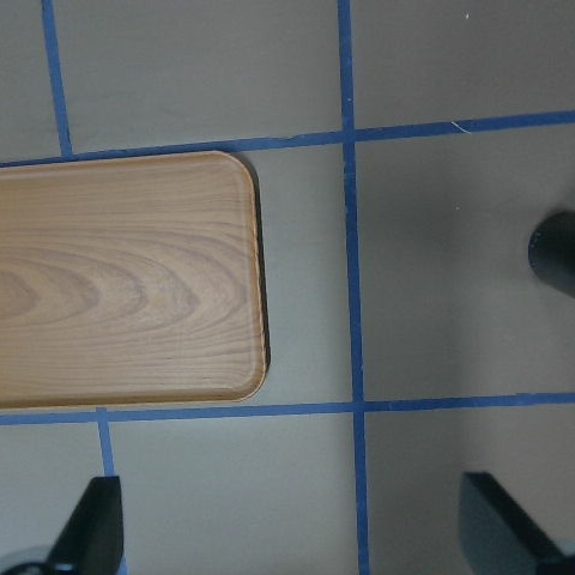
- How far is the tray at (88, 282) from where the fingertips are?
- 387 millimetres
